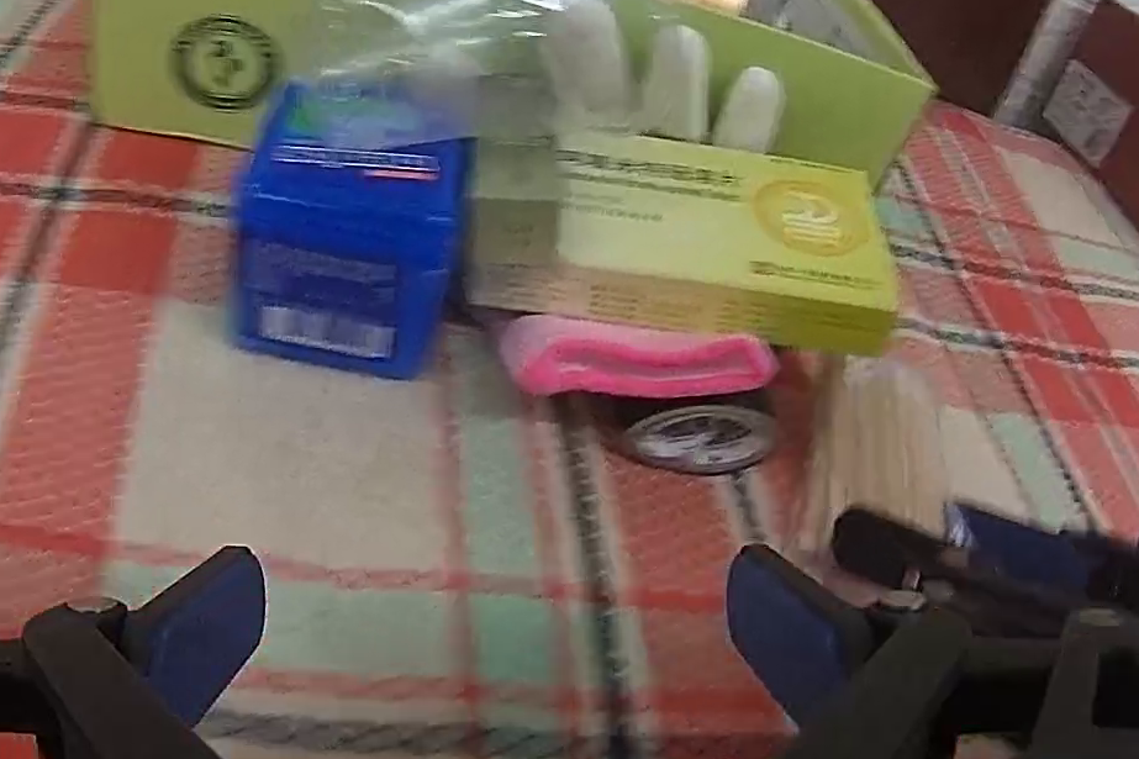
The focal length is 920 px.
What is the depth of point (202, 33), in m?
0.260
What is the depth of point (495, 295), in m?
0.245
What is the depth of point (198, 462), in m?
0.207
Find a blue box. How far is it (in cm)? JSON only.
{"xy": [346, 238], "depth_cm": 20.7}
